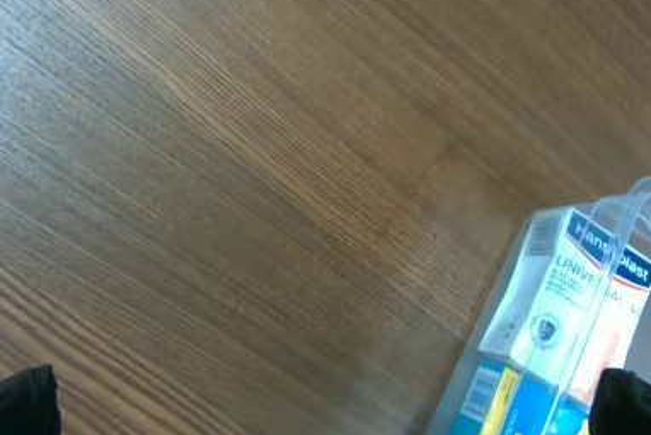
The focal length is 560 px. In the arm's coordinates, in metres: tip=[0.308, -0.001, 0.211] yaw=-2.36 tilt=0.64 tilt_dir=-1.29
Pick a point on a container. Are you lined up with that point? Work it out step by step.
Container: pixel (636, 285)
Spot straight below the gripper: (189, 299)
Gap right in the picture ≈ 0.275 m
Gap up in the picture ≈ 0.006 m
Picture right, in the arm's axes = (cos(yaw), sin(yaw)) = (cos(-2.36), sin(-2.36)) = (-0.710, -0.704)
Picture up, in the arm's axes = (-sin(yaw), cos(yaw)) = (0.704, -0.710)
Move = gap right * picture right + gap up * picture up = 0.275 * (-0.710, -0.704) + 0.006 * (0.704, -0.710) = (-0.191, -0.198) m
Goal = tip + move = (0.308, -0.001) + (-0.191, -0.198) = (0.117, -0.199) m
Distance to move = sqrt((-0.191)^2 + (-0.198)^2) = 0.275 m
Lined up (within 0.02 m)? 0.275 >= 0.02, so no
